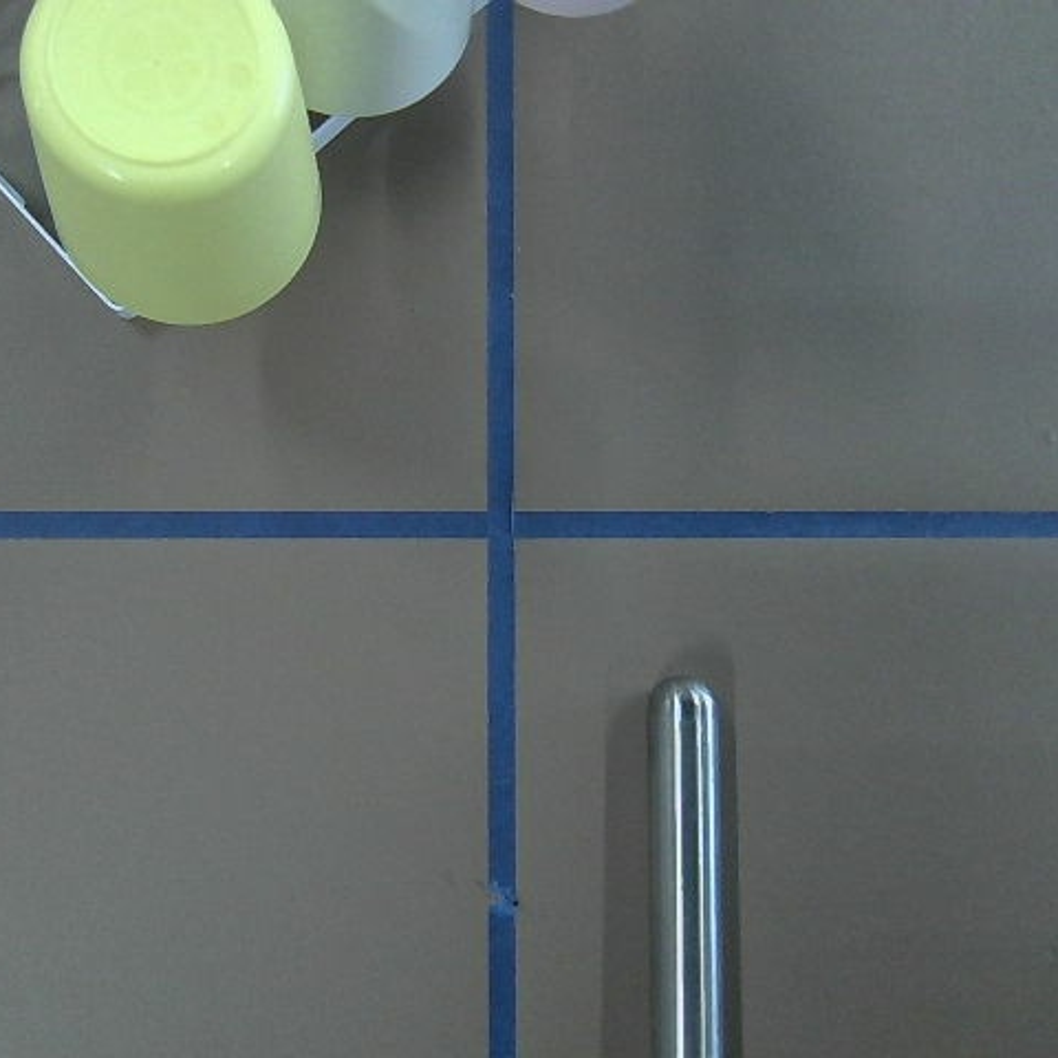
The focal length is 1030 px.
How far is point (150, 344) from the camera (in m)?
0.37
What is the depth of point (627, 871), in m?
0.37
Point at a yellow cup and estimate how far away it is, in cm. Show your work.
Position in the image: (168, 120)
Endpoints: (44, 177), (306, 125)
Span in pixels = sqrt((306 - 44)^2 + (177 - 125)^2) = 267 px
Physical span: about 6.0 cm
Distance from the camera = focal length * physical span / span in pixels = 1030 * 6.0 / 267 = 23.1 cm
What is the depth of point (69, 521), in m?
0.37
